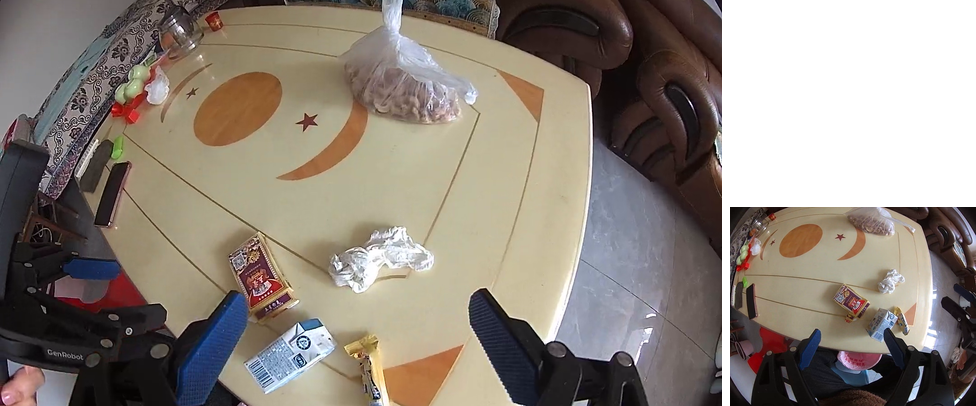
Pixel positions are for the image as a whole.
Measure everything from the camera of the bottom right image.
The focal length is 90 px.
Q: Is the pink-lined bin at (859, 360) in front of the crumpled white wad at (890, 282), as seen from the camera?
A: No
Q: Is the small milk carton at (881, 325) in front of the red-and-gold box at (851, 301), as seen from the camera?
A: Yes
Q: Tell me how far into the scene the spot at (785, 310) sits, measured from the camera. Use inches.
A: 10.5 inches
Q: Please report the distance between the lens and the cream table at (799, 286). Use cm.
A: 27.2 centimetres
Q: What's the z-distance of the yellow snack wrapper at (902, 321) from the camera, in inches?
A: 11.1 inches
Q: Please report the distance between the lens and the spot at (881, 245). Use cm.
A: 29.8 centimetres
